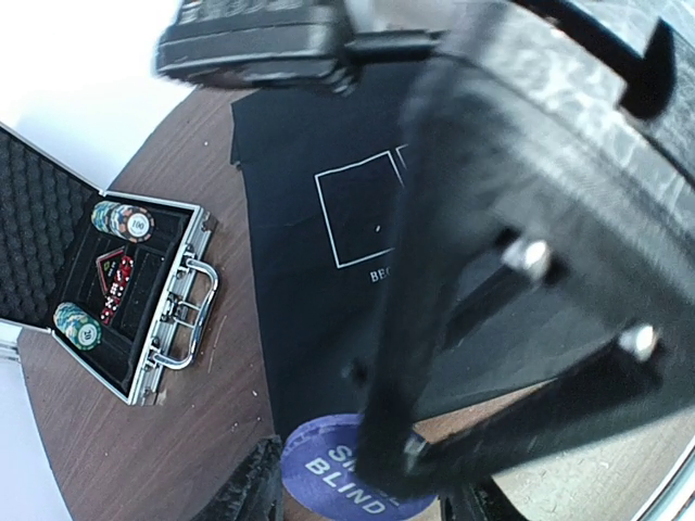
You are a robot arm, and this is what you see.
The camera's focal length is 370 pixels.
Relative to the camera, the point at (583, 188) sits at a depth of 3.4 centimetres.
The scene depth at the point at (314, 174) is 32.7 centimetres.
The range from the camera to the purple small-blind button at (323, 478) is 8.6 centimetres.
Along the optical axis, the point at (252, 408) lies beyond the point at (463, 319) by 15.8 centimetres.
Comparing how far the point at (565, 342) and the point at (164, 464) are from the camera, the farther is the point at (164, 464).
